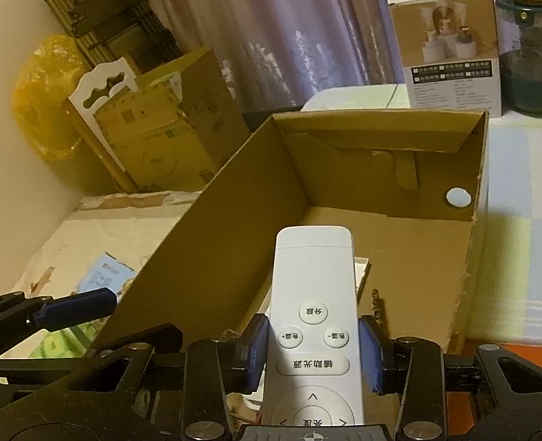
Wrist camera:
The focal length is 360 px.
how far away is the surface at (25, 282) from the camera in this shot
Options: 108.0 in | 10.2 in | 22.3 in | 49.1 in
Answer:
49.1 in
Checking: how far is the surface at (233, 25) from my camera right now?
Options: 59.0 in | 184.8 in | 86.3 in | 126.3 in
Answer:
59.0 in
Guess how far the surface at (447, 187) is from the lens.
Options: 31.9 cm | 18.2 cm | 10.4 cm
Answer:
31.9 cm
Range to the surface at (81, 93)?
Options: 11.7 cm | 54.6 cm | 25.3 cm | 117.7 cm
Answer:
117.7 cm
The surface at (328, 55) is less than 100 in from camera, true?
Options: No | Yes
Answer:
Yes
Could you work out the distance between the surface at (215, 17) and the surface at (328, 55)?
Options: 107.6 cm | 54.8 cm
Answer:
54.8 cm
